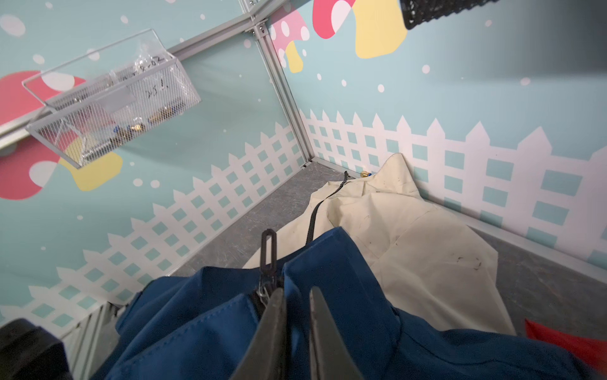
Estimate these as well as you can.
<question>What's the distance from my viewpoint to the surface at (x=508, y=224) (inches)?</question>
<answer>The camera is 14.0 in from the surface at (x=508, y=224).</answer>
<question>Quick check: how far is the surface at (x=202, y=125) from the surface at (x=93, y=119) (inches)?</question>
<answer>I'd say 9.9 in.</answer>
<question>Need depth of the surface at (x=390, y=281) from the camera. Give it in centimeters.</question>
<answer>The surface at (x=390, y=281) sits about 29.2 cm away.</answer>
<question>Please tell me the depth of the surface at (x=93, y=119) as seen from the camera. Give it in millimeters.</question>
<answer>Estimated at 358 mm.</answer>
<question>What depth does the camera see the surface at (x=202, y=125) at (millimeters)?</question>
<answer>591 mm, roughly.</answer>
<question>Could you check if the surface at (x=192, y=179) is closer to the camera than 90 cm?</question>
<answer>Yes</answer>
